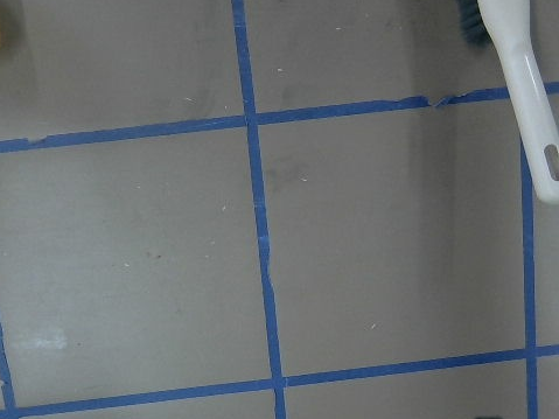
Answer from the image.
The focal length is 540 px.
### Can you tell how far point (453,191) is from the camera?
The camera is 487 millimeters from point (453,191).

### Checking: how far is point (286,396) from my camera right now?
Roughly 497 millimeters.

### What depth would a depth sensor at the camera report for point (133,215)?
Somewhere near 470 millimeters.

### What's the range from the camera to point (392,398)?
About 504 millimeters.

